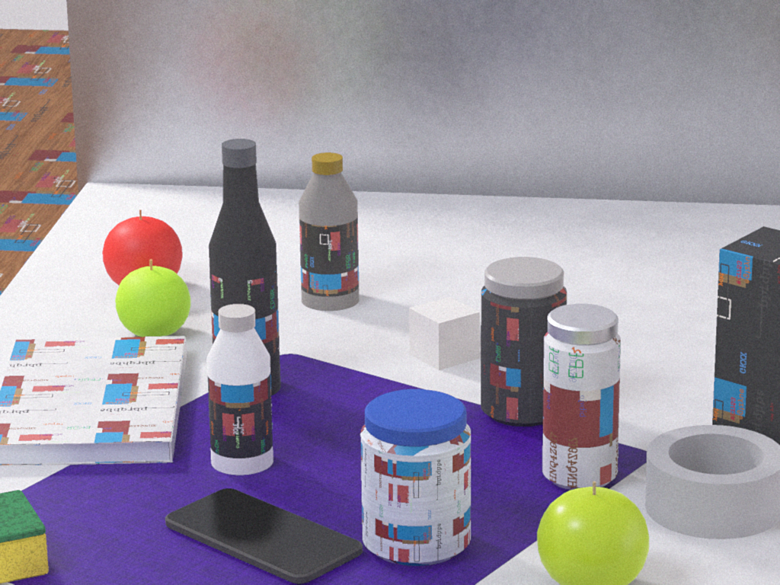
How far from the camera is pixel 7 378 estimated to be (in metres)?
2.16

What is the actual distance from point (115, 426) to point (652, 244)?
701mm

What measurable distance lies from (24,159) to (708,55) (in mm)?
3238

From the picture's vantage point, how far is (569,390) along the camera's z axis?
6.364 feet

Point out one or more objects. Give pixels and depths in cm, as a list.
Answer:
- bottle (245,252): 210.1 cm
- cube (444,333): 220.2 cm

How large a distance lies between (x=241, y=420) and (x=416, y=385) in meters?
0.24

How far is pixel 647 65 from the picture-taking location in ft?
8.47

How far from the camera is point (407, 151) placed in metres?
2.65

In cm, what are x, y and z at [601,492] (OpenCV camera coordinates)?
(15.8, 14.9, 180.1)

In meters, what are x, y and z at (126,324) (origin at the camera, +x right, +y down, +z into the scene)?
(-0.248, 0.030, 2.269)

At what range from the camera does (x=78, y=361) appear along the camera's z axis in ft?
7.18

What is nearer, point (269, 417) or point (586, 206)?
point (269, 417)

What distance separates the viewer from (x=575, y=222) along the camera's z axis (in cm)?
257.6

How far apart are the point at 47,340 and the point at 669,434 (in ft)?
2.01

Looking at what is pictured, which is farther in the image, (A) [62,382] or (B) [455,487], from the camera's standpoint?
(A) [62,382]

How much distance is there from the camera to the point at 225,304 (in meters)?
2.12

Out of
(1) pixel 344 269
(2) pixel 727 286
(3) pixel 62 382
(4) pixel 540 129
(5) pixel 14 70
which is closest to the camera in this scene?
(2) pixel 727 286

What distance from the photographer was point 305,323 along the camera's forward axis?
2.32 m
